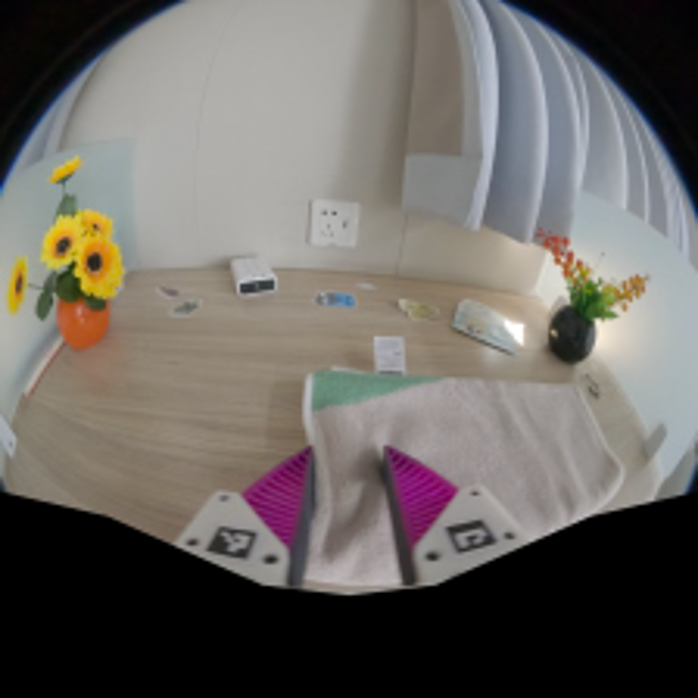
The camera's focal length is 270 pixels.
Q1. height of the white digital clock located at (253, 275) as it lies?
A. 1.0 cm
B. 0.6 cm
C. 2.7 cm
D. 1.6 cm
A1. C. 2.7 cm

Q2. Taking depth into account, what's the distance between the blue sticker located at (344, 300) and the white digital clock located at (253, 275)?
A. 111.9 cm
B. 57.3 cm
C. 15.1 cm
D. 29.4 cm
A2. C. 15.1 cm

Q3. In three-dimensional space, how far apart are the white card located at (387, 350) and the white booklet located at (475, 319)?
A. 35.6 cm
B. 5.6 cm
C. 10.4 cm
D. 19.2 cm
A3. D. 19.2 cm

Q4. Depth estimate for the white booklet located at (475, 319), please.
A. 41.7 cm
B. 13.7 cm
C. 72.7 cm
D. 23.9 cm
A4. A. 41.7 cm

